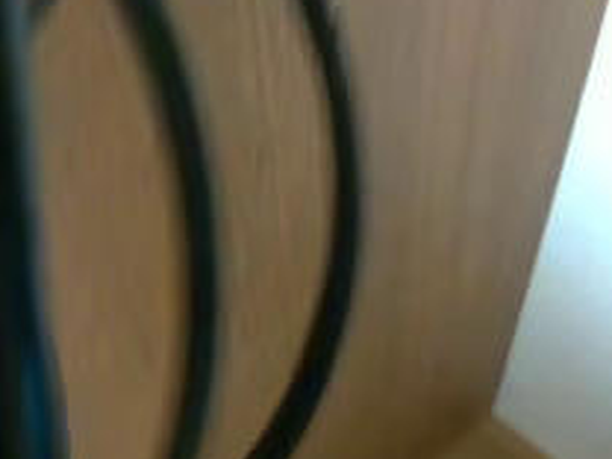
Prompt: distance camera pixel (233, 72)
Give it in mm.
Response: Approximately 390 millimeters.

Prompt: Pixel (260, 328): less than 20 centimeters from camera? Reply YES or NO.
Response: NO.

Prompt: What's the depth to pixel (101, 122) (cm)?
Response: Maybe 34.8 centimeters.

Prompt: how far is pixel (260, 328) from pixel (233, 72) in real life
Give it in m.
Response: The distance is about 0.189 meters.

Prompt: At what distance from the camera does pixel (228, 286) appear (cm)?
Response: Approximately 48.7 centimeters.

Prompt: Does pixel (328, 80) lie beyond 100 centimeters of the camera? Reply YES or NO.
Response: NO.

